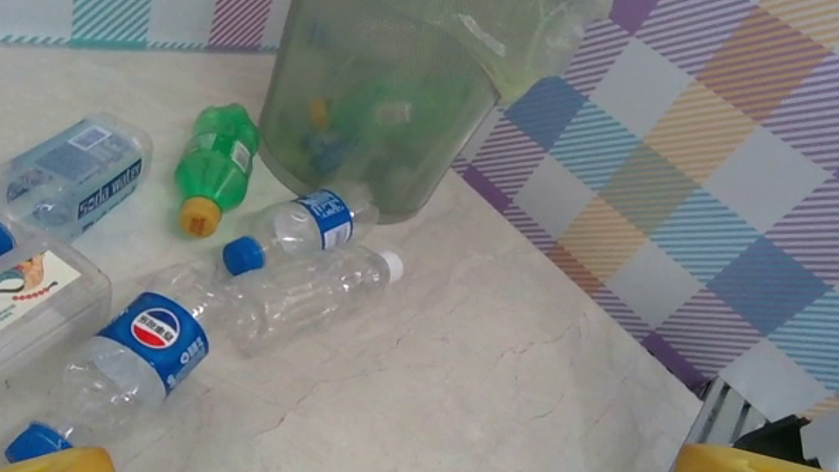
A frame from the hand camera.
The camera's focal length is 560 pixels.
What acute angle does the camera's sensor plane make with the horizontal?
57 degrees

